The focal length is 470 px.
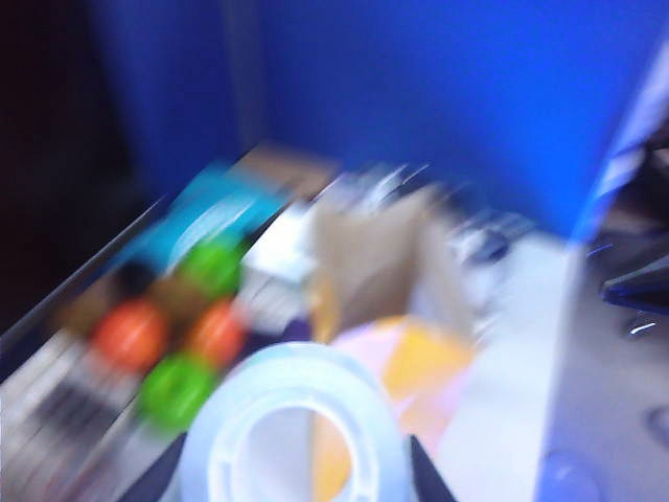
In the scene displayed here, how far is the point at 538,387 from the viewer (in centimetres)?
56.5

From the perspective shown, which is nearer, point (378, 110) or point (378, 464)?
point (378, 464)

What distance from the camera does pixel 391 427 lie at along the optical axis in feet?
0.285

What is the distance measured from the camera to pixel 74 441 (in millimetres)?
479

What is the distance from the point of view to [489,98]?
0.646 m

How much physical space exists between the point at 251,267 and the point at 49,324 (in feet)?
0.799

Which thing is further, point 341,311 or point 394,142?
point 394,142

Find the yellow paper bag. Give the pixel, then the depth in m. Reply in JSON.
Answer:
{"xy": [382, 267], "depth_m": 0.406}

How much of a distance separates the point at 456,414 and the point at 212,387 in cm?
27.7

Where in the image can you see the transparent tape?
(298, 429)

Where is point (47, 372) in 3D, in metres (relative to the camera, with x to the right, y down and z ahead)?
(-0.324, 0.132, 0.521)

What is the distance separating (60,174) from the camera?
0.408m

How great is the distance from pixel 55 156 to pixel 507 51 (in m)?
0.520

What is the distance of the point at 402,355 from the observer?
11.36 inches

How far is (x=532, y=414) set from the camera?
54.1cm

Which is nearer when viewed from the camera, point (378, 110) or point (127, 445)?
point (127, 445)

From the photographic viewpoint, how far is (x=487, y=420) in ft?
1.777

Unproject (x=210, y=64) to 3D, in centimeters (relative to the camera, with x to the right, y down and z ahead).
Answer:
(-20.7, -29.3, 74.4)

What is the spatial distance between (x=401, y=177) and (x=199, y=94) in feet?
1.141
